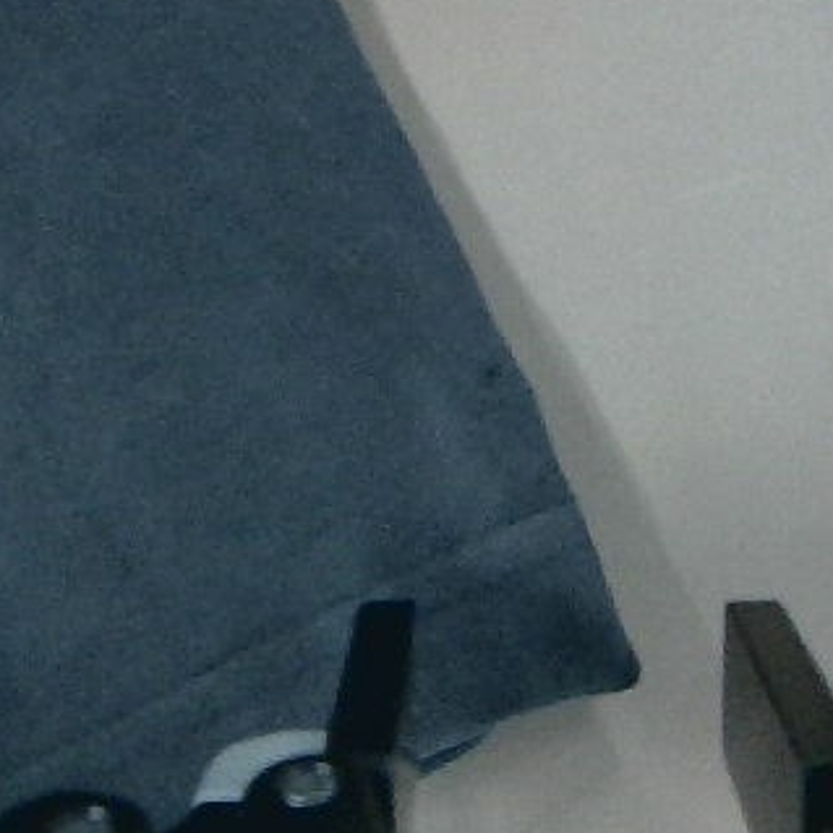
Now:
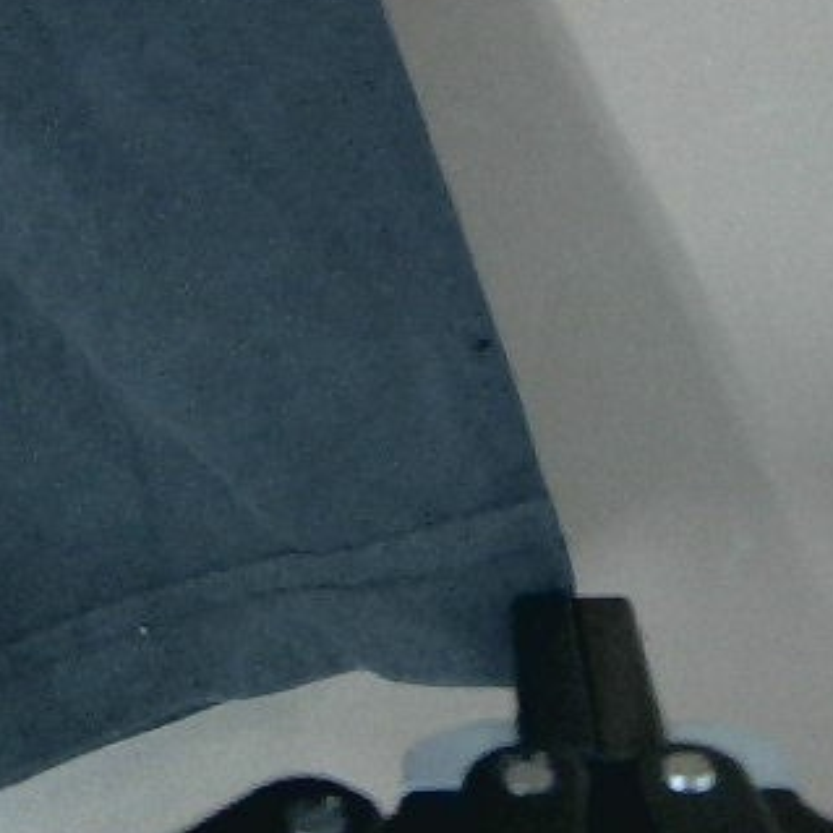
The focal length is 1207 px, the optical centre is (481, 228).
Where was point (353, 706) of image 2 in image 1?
out of view
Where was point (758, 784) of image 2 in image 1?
on the gripper
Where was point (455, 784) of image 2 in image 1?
on the gripper
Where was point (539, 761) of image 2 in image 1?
on the gripper
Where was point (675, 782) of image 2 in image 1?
on the gripper
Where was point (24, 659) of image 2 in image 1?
out of view
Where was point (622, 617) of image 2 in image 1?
on the gripper
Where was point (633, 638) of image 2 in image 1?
on the gripper
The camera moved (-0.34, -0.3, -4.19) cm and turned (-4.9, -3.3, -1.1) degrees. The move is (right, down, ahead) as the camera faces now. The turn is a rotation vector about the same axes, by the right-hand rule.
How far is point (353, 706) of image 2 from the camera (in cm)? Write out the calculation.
Same point in image 1: out of view, so can't triangulate
Estimated depth ~ 21.0 cm
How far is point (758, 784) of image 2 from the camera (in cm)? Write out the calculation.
Same point in image 1: it moves with the camera, so can't triangulate
Estimated depth ~ 10.9 cm
